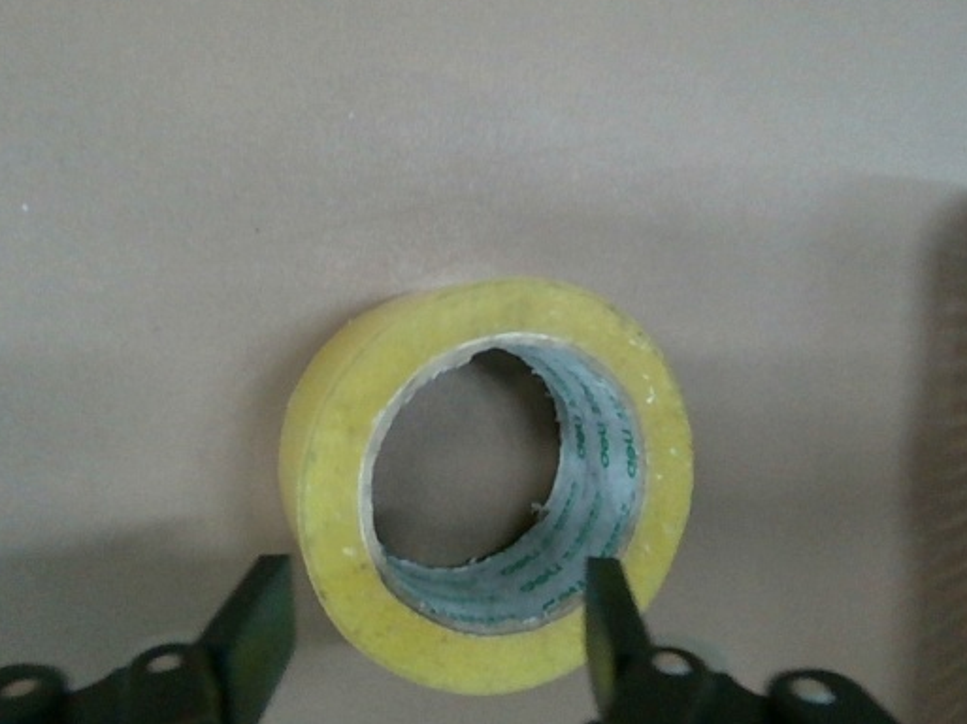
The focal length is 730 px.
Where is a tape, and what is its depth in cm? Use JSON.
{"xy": [491, 625], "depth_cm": 18.7}
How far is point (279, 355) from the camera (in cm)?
20.9
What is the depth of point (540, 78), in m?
0.236
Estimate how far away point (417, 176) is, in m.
0.222
